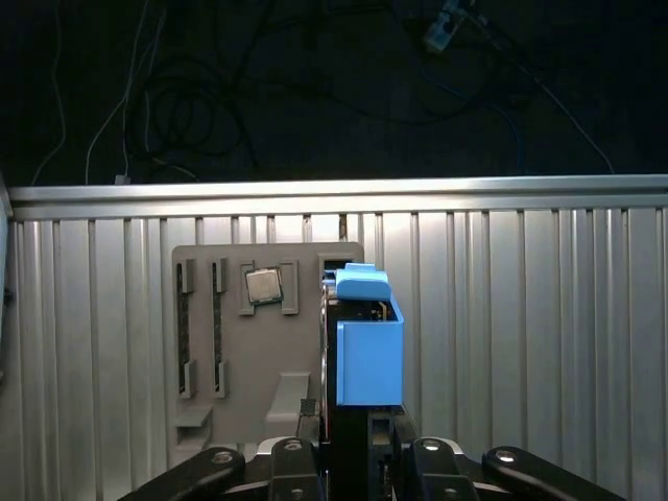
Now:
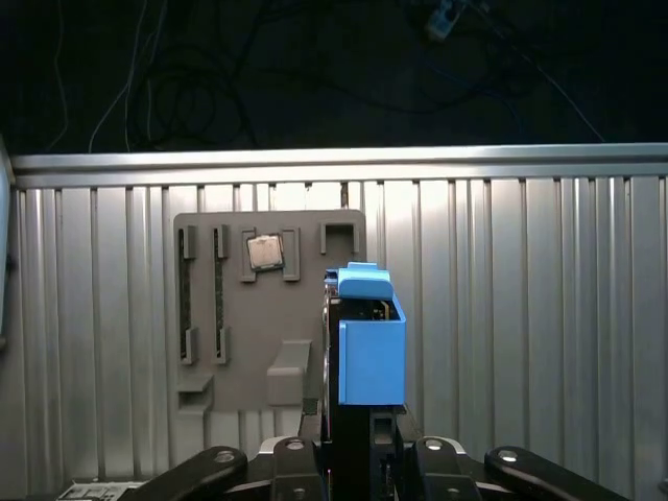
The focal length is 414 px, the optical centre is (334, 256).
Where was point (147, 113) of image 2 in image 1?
[145, 125]
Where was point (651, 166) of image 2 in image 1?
[648, 197]
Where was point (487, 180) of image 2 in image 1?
[486, 211]
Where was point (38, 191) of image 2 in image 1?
[35, 223]
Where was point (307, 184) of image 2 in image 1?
[305, 216]
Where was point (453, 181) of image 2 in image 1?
[451, 212]
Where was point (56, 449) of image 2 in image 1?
[54, 482]
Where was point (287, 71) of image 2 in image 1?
[285, 83]
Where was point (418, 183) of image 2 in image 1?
[416, 214]
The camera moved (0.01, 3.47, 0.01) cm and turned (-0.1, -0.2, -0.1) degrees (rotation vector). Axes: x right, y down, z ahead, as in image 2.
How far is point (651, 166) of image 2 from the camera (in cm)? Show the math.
In image 1: (648, 197)
Lens distortion: small
With the camera's turn undone = (648, 197) rotated by (0.1, 0.2, 0.1) degrees = (650, 197)
Shift in y = 197 - 166 = 31 px
Pixels from centre = 197 - 256 = -59 px
Depth = (focal length * move down - pixels from centre * move ahead) / shift = (414 * 3.47 - (-59) * 0.01) / 31 = (1436.58 - (-0.59)) / 31 = 1437.17 / 31 = 46.4 cm
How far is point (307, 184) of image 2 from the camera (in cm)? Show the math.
In image 1: (305, 216)
Lens distortion: small
With the camera's turn undone = (305, 216) rotated by (0.1, 0.2, 0.1) degrees = (307, 215)
Shift in y = 215 - 184 = 31 px
Pixels from centre = 215 - 256 = -41 px
Depth = (focal length * move down - pixels from centre * move ahead) / shift = (414 * 3.47 - (-41) * 0.01) / 31 = (1436.58 - (-0.41)) / 31 = 1436.99 / 31 = 46.4 cm
